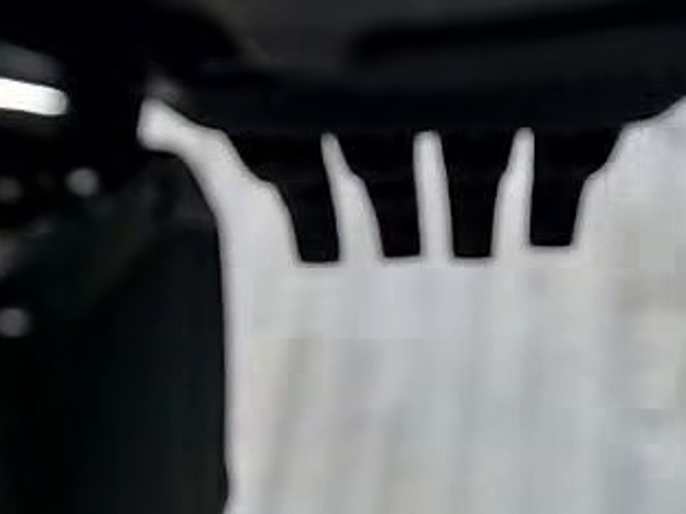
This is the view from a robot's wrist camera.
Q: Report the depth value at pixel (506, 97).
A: Somewhere near 0.068 m.
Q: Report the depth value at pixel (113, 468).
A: Somewhere near 0.077 m.
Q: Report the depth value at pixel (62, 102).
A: Somewhere near 0.067 m.
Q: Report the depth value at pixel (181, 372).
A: Somewhere near 0.082 m.
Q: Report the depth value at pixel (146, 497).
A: Somewhere near 0.081 m.
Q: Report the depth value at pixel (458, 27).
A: Somewhere near 0.056 m.
